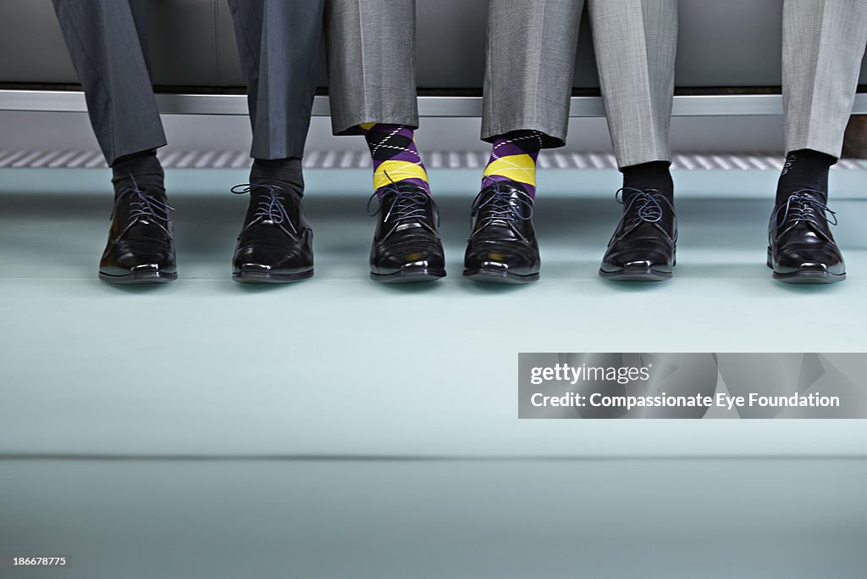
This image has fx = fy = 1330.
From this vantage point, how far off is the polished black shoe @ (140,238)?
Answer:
180.7 cm
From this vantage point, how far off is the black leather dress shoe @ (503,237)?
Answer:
179.5 cm
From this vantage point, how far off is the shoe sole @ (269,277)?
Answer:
176.0 cm
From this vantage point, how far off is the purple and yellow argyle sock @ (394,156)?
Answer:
194.6 cm
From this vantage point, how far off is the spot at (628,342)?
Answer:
164.8 cm
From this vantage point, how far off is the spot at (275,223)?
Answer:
181.9 cm
